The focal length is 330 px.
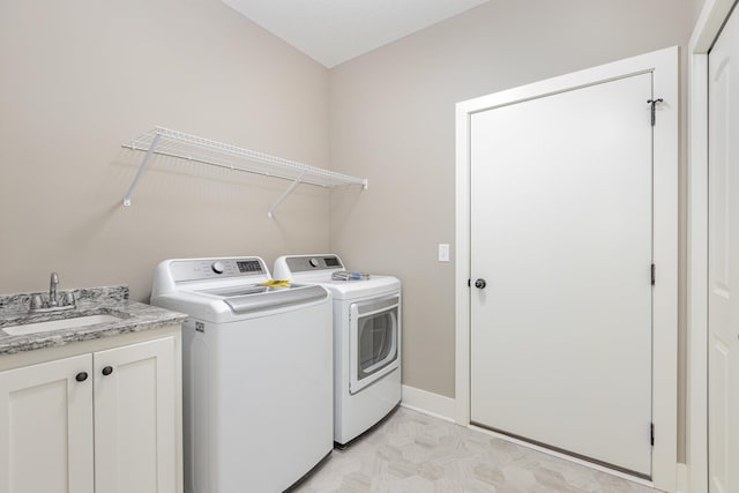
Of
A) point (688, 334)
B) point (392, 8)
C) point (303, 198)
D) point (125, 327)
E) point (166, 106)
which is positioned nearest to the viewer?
point (125, 327)

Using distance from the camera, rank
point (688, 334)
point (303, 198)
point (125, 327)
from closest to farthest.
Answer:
point (125, 327)
point (688, 334)
point (303, 198)

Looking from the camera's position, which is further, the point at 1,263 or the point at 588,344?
the point at 588,344

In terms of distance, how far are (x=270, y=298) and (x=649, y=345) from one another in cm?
184

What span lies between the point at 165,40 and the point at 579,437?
3107mm

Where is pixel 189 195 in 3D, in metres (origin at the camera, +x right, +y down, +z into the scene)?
(-1.05, -0.30, 1.94)

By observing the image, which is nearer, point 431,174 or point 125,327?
point 125,327

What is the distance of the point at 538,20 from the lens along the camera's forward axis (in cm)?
192

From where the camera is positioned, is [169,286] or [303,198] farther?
[303,198]

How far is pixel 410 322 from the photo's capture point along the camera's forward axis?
242 centimetres

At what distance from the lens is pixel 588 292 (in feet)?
5.85

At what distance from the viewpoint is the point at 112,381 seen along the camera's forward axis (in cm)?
114

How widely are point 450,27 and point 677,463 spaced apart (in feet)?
9.00

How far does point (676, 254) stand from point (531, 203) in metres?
0.69

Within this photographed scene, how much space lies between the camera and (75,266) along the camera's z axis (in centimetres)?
150

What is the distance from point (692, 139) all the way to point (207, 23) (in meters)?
2.61

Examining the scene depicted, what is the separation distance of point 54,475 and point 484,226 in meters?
2.17

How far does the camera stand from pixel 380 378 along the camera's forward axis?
85.7 inches

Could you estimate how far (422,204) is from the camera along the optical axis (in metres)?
2.37

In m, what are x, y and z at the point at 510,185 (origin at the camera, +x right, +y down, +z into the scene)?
(0.86, -0.37, 2.01)

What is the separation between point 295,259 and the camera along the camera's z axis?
233cm

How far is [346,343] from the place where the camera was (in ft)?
6.23

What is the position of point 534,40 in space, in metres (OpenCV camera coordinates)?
(0.96, -1.20, 1.94)
